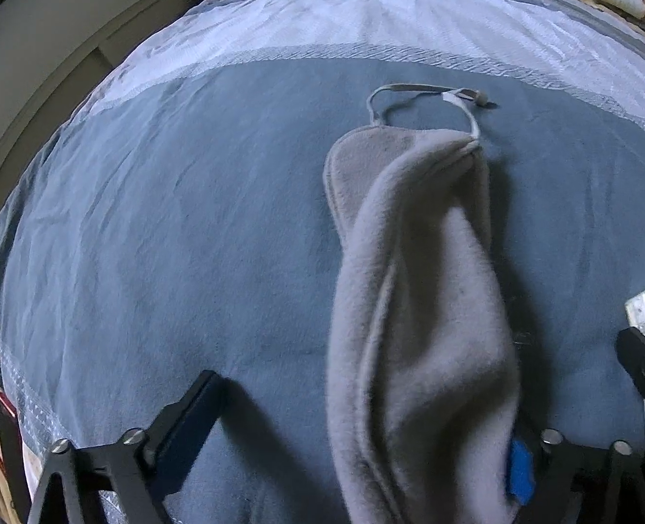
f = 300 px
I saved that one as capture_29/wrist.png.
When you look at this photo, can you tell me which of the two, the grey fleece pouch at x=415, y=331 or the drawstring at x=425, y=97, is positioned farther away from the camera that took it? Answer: the drawstring
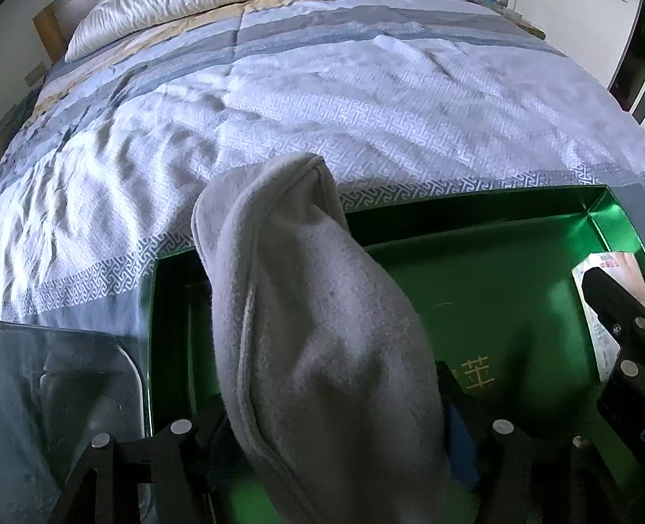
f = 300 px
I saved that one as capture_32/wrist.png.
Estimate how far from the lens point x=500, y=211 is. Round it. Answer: 15 cm
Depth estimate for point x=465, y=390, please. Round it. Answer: 12 cm
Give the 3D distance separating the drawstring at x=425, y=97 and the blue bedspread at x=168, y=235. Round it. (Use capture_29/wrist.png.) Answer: 15 cm
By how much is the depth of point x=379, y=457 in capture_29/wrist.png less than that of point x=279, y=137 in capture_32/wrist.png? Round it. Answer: 15 cm
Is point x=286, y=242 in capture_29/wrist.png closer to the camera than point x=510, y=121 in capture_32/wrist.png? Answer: yep
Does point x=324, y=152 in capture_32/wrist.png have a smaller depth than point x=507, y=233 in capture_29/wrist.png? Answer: nope
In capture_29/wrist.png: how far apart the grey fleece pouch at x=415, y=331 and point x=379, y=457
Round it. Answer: 3 cm
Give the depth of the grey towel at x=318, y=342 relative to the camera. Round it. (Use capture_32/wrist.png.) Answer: 8 cm
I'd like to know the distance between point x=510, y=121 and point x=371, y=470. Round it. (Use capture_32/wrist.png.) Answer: 28 cm
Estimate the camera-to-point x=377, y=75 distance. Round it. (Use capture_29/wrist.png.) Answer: 16 cm
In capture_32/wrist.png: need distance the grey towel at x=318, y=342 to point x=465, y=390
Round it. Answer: 8 cm
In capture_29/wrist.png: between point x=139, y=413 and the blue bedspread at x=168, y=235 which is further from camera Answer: the blue bedspread at x=168, y=235
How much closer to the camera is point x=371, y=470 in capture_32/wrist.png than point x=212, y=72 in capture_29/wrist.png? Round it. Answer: 13 cm
